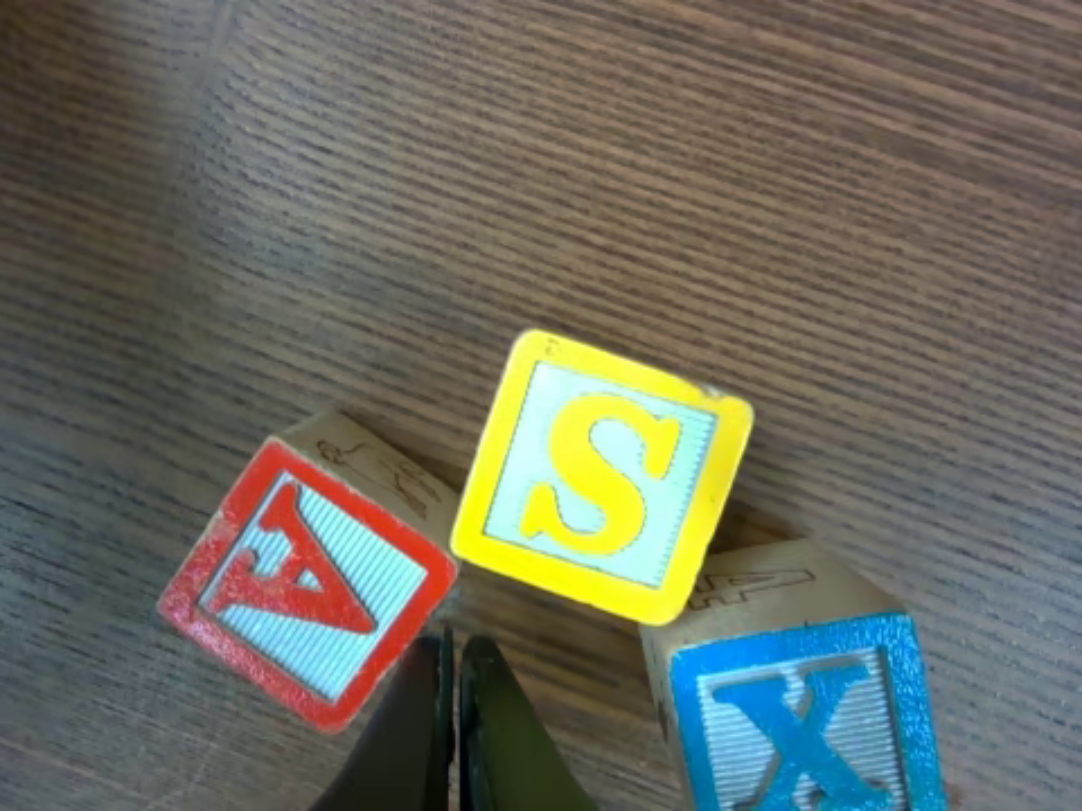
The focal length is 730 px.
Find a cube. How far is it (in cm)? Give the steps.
Position in the image: (609, 447)
Edges: (480, 437), (716, 520)
Size in the image = sqrt((716 - 480)**2 + (520 - 437)**2) = 250 px
Actual size ~ 3.0 cm
Distance from the camera = focal length * actual size / size in the image = 730 * 3.0 / 250 = 8.8 cm
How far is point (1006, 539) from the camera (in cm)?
11.3
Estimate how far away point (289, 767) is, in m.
0.13
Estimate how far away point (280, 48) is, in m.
0.11
